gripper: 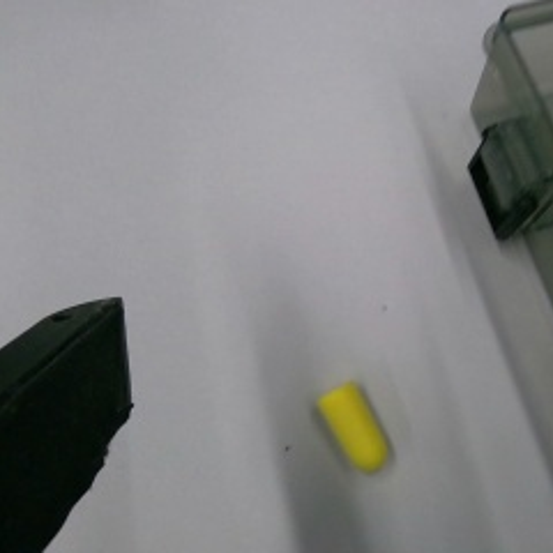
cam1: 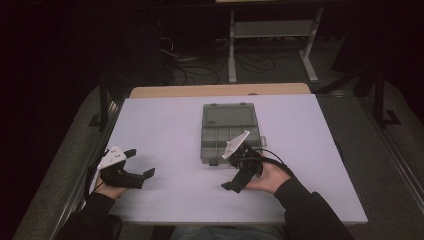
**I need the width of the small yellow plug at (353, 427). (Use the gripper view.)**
Approximately 0.013 meters.

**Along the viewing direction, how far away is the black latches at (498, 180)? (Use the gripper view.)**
Approximately 0.141 meters.

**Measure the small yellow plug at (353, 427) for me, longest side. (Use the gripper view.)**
Approximately 0.025 meters.

